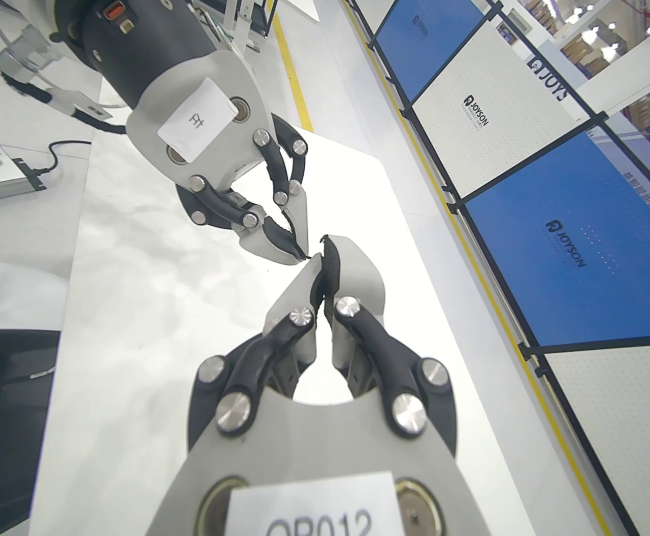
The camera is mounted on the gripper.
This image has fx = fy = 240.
**Question:** What's the depth to the spot at pixel (552, 375)? Report lengths in feet.
**Answer:** 6.0ft, roughly.

**Question:** What's the depth to the spot at pixel (486, 91)? Report lengths in feet.
**Answer:** 7.0ft, roughly.

**Question:** What's the depth to the spot at pixel (528, 200)? Report lengths in feet.
**Answer:** 6.3ft, roughly.

